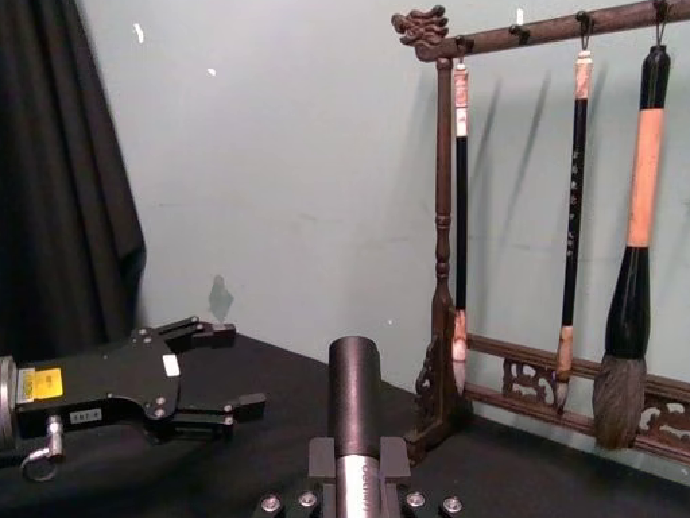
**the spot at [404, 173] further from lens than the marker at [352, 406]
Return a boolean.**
True

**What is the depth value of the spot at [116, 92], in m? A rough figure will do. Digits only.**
0.90

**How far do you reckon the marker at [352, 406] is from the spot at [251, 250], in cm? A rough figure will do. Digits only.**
59

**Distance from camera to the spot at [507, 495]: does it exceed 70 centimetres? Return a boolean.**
False

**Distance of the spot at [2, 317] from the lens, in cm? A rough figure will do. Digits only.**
84

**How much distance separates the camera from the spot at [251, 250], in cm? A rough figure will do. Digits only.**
74

